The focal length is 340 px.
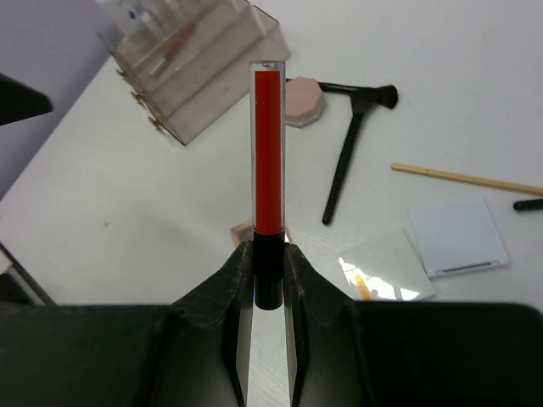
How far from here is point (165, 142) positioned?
54.6cm

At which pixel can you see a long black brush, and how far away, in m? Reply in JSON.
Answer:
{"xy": [344, 170], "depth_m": 0.406}

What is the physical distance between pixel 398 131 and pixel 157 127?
1.130ft

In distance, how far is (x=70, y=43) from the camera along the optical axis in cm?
66.5

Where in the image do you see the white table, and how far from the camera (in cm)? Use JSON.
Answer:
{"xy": [128, 212], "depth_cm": 51.5}

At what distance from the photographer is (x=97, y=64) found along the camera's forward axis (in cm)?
71.8

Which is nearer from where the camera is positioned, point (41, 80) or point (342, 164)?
point (342, 164)

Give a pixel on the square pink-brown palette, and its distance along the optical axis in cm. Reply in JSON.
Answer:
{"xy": [240, 227], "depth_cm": 43.0}

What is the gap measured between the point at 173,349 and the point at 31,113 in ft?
0.907

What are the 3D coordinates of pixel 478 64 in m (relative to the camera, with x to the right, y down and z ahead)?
(0.260, -0.171, 0.409)

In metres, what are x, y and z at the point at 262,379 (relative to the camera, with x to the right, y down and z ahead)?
(-0.006, 0.190, 0.355)

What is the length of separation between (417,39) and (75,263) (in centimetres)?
59.8

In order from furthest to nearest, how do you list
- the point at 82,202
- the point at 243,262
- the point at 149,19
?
the point at 149,19 > the point at 82,202 > the point at 243,262

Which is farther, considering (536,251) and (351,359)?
(536,251)

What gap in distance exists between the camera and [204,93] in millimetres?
550

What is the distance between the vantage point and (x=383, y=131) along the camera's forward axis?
41.9cm

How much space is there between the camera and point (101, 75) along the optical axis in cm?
68.9

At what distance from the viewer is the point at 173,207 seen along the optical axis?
0.487 meters

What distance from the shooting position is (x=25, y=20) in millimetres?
596

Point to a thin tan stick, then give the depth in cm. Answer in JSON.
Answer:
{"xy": [467, 178], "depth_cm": 35.8}

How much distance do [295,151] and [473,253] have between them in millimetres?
240

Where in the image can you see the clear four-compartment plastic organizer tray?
(212, 85)

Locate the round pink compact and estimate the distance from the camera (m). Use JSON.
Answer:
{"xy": [301, 100], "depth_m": 0.446}
